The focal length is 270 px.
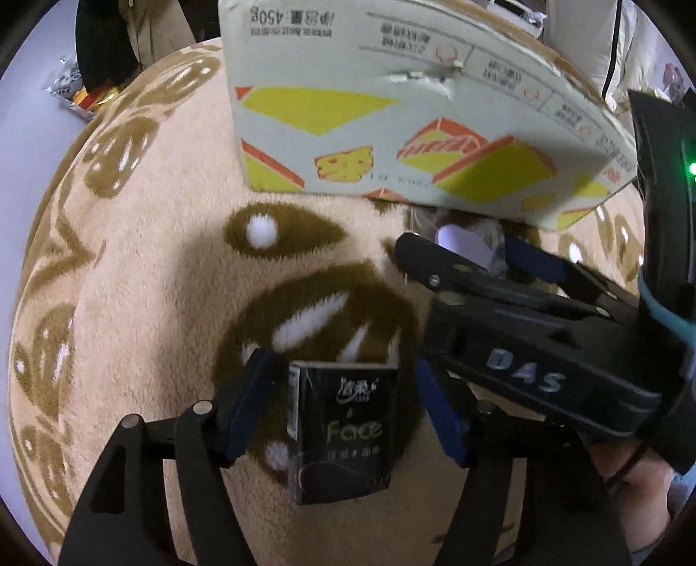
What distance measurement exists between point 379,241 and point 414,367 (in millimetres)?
70

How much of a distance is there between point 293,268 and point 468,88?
0.113m

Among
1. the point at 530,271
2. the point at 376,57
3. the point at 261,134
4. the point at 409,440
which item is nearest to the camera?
the point at 376,57

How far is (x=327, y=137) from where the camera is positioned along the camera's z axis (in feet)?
0.331

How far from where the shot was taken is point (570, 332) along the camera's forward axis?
52mm

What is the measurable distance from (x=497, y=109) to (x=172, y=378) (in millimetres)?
190

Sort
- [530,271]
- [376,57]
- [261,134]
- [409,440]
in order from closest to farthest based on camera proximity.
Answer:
[376,57] < [261,134] < [409,440] < [530,271]

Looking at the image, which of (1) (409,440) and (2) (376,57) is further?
(1) (409,440)

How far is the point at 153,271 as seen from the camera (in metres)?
0.122

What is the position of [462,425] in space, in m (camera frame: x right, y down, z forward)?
(0.035, 0.042, 0.067)

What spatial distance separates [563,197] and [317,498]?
0.213 m

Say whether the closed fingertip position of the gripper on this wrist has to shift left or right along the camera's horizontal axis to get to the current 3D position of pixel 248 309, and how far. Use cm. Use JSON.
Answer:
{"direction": "left", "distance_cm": 4.7}

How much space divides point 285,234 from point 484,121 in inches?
4.33

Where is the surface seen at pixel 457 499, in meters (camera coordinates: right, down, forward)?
(0.068, 0.129, 0.112)

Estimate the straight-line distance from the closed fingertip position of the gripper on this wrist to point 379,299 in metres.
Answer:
0.033

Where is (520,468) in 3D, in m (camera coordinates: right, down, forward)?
(0.118, 0.122, 0.117)

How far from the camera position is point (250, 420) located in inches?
3.18

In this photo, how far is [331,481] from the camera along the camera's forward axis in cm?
8.4

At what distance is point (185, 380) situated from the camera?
110 millimetres

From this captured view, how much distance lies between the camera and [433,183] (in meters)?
0.130

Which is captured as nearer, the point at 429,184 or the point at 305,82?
the point at 305,82

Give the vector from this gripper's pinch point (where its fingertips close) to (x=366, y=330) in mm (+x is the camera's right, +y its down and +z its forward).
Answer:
(11, -12, 2)

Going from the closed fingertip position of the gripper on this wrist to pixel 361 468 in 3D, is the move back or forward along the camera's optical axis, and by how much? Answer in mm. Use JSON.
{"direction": "back", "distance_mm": 41}

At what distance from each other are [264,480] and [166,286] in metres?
0.112

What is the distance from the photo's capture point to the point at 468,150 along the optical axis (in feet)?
0.335

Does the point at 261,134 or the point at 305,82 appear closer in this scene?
the point at 305,82

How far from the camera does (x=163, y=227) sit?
0.130m
